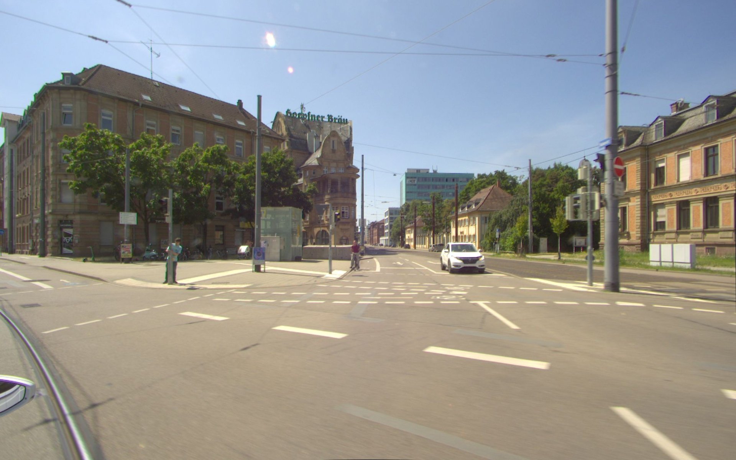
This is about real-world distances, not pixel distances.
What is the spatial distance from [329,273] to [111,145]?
23265 mm

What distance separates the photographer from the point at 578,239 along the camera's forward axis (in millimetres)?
50793

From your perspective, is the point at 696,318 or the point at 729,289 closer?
the point at 696,318

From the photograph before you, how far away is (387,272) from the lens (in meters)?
22.2

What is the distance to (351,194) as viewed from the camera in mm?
60584

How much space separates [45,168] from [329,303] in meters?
38.9

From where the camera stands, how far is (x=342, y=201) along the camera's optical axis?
59815mm

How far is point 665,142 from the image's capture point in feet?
116

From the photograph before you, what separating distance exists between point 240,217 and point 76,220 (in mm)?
14546

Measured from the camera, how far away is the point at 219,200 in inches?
1950

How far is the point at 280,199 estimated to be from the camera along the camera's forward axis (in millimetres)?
43956

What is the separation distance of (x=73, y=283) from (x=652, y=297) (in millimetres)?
20361

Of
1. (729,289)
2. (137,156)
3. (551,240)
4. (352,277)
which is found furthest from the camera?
(551,240)

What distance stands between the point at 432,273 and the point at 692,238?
28123 millimetres

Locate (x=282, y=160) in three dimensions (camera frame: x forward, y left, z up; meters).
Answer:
(40.69, 9.26, 7.99)

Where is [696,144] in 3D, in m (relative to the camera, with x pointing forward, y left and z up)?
(32.82, -28.63, 7.75)

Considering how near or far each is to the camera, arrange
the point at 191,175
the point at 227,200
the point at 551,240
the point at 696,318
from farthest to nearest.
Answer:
1. the point at 551,240
2. the point at 227,200
3. the point at 191,175
4. the point at 696,318

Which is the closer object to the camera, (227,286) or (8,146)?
(227,286)

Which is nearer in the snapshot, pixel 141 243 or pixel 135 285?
pixel 135 285

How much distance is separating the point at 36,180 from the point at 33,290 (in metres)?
39.6

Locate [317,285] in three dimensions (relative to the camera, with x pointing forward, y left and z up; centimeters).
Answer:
(1516, 207, -188)

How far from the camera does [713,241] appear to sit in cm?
3129

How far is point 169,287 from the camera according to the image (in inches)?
541
